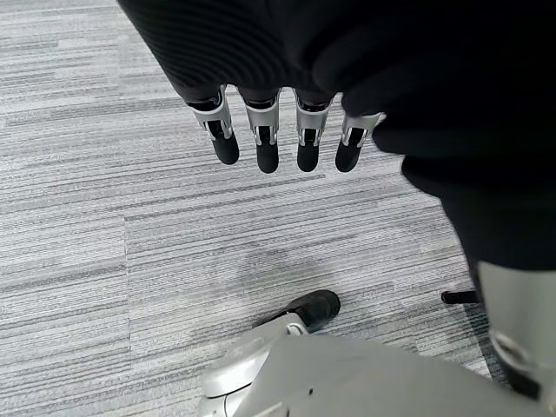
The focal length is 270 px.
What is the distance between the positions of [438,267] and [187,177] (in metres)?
0.575

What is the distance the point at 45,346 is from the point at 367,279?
1.959 feet

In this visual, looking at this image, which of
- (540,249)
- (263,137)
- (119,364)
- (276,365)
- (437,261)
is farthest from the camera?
(437,261)

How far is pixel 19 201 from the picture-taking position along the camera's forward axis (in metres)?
0.531

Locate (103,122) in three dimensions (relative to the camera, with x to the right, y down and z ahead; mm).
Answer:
(-399, -225, 604)

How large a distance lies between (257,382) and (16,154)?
0.683 meters

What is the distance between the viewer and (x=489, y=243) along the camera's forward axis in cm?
6.7

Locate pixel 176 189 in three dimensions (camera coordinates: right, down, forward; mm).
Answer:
(-227, -72, 575)

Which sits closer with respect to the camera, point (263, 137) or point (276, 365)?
point (263, 137)

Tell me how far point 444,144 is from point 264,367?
0.806 feet

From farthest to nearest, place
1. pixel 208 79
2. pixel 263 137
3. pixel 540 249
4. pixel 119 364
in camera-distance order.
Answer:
pixel 119 364
pixel 263 137
pixel 208 79
pixel 540 249

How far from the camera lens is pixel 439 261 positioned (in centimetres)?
59.5

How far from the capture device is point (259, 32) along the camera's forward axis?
6.6 centimetres

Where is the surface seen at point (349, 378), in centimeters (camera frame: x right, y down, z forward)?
(3.6, 8.5, 15.1)

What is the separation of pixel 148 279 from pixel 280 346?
1.167 feet

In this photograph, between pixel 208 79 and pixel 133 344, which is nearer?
pixel 208 79

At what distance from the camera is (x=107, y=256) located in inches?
20.42

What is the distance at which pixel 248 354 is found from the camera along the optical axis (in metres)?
0.297

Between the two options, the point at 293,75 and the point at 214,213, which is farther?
the point at 214,213

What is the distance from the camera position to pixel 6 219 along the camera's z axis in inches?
20.40

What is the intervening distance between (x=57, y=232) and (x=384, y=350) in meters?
0.614

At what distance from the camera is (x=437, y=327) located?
21.61 inches

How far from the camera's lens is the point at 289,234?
574 mm
